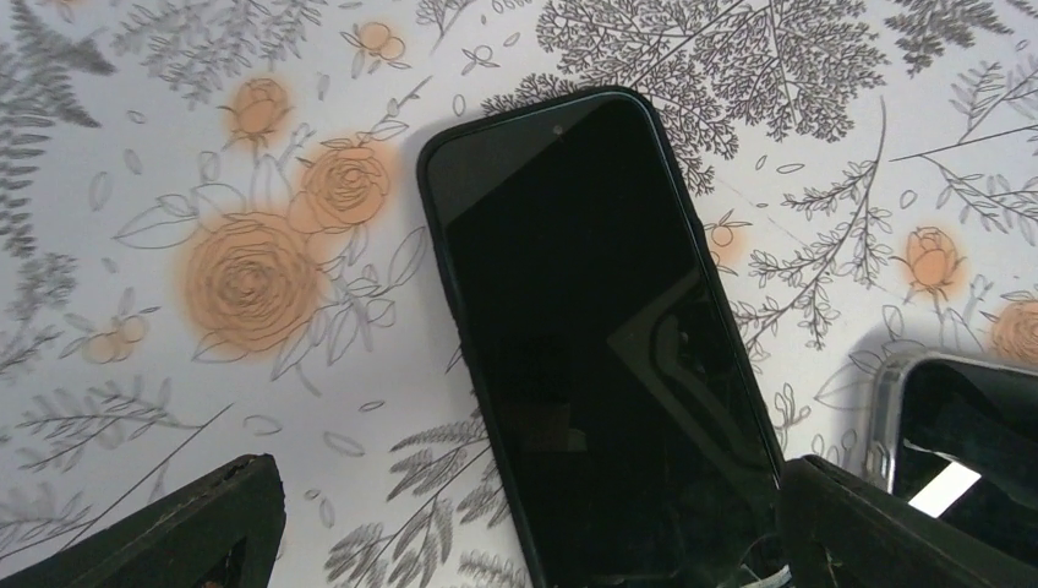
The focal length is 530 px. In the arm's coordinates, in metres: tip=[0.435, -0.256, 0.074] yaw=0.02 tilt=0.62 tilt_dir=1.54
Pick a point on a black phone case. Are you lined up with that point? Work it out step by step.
Black phone case: at (470, 128)
Spot straight below the gripper: (525, 451)
Offset right in the picture: about -0.015 m
Offset up in the picture: about 0.094 m
Picture right, in the arm's axes = (cos(yaw), sin(yaw)) = (cos(0.02), sin(0.02)) = (1.000, 0.020)
Picture up, in the arm's axes = (-sin(yaw), cos(yaw)) = (-0.020, 1.000)
Move = offset right * picture right + offset up * picture up = -0.015 * (1.000, 0.020) + 0.094 * (-0.020, 1.000) = (-0.017, 0.094) m
New position = tip + move = (0.435, -0.256) + (-0.017, 0.094) = (0.418, -0.162) m
Distance to move = sqrt((-0.017)^2 + 0.094^2) = 0.096 m
Lined up (within 0.02 m)? 0.096 >= 0.02, so no
